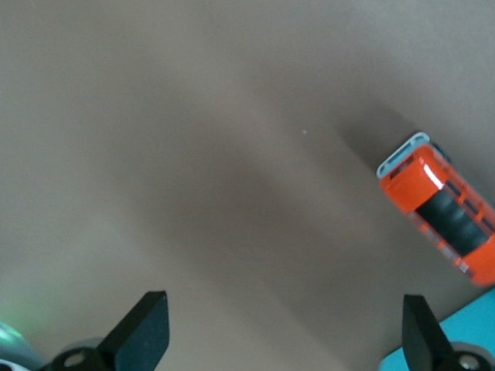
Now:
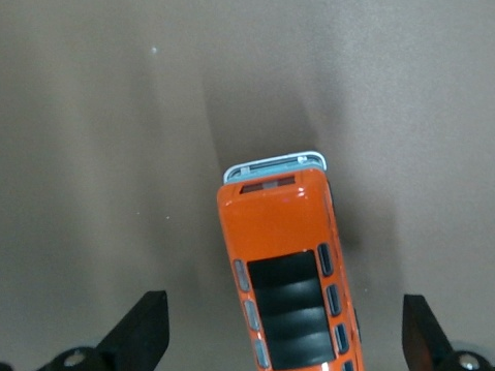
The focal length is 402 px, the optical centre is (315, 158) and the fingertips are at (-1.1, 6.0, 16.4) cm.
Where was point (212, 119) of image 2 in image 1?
[353, 147]
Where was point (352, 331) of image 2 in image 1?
out of view
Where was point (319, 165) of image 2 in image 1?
[424, 140]
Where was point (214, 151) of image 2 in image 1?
[364, 163]
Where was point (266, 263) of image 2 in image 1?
[423, 206]
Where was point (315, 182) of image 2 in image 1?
[425, 152]
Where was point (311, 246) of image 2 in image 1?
[442, 185]
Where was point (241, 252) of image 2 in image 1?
[408, 207]
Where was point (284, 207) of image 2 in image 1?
[417, 172]
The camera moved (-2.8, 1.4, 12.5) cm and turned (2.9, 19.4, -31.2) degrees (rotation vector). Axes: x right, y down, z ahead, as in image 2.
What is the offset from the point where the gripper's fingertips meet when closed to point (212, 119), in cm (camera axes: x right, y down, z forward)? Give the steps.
Match in image 1: (353, 147)
Lens distortion: small
Without the rotation = (353, 147) rotated by (-2.9, -19.4, 31.2) degrees = (216, 151)
Disparity in y = 151 − 119 = 32 px
Pixels from centre = 151 − 158 = -7 px
Depth = (focal length × move down − pixels from centre × move ahead) ÷ disparity = (402 × 1.4 − (-7) × 12.5) ÷ 32 = (562.8 − (-87.5)) ÷ 32 = 650.3 ÷ 32 = 20.3 cm
Right of the camera = (x − centre x) × depth ÷ focal length = (212 − 315) × 20.3 ÷ 402 = -5.2 cm
Down from the camera = (y − centre y) × depth ÷ focal length = (119 − 158) × 20.3 ÷ 402 = -2.0 cm
Offset = (right, down, depth) − fingertips = (-5.2, -2.0, 20.3) − (-1.1, 6.0, 16.4) = (-4.1, -8.0, 3.9) cm
Between the fingers? no
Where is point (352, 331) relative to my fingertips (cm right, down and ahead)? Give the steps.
Match in image 1: out of view, so can't triangulate
Depth by eye ≈ 17.3 cm
Right of the camera = (x − centre x) × depth ÷ focal length = (352 − 315) × 17.3 ÷ 402 = 1.6 cm
Down from the camera = (y − centre y) × depth ÷ focal length = (331 − 158) × 17.3 ÷ 402 = 7.4 cm
Offset = (right, down, depth) − fingertips = (1.6, 7.4, 17.3) − (-1.1, 6.0, 16.4) = (2.7, 1.4, 0.9) cm
Between the fingers? maybe
